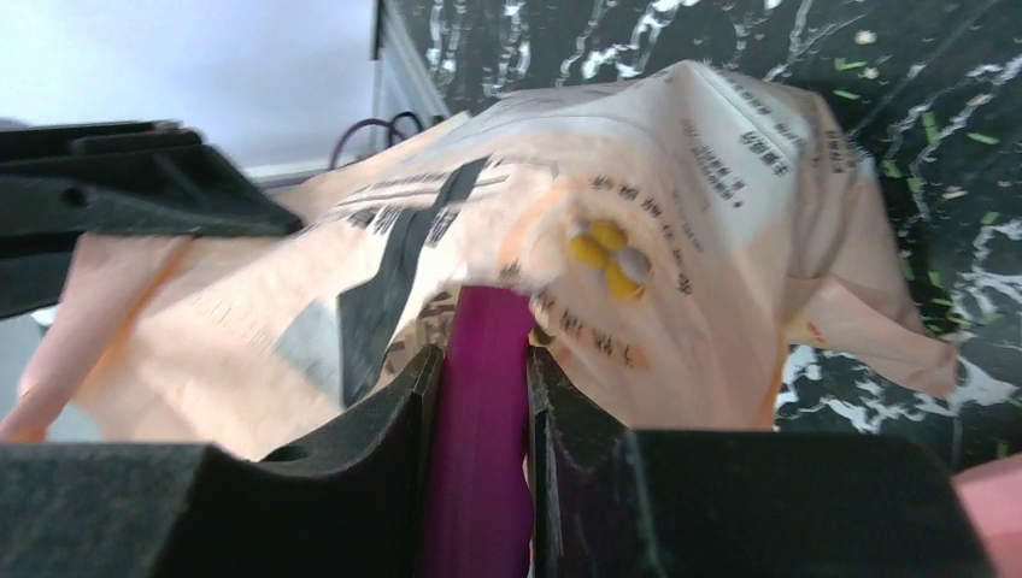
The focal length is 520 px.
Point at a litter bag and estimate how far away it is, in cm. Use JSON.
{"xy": [662, 199], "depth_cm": 13.5}
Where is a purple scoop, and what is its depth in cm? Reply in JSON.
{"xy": [477, 511], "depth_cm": 10.1}
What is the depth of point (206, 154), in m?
0.243
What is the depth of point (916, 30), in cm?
18.3
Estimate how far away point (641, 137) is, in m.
0.144
